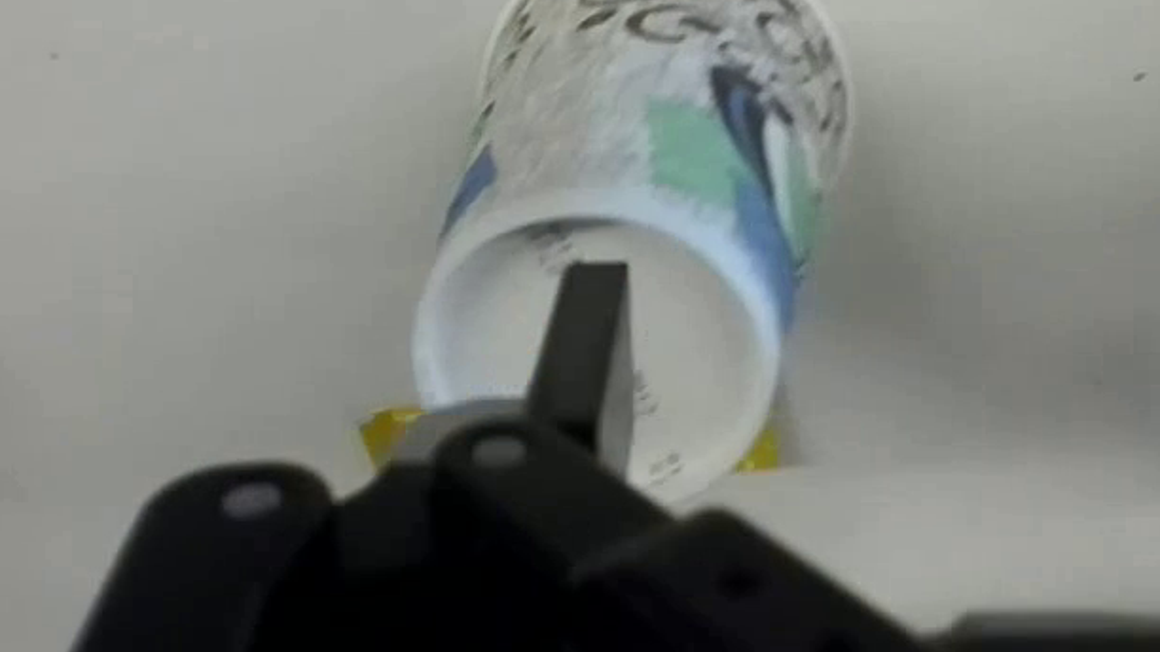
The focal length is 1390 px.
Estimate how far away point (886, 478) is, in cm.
36.9
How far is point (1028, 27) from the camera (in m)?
0.314
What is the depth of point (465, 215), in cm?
22.8
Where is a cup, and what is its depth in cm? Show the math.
Pixel: (658, 139)
Edge pixels: (469, 155), (809, 254)
Size in the image = √((809 - 469)² + (254 - 155)²) = 354 px
True size ≈ 6.3 cm
Distance = focal length × true size / size in the image = 1390 × 6.3 / 354 = 24.7 cm
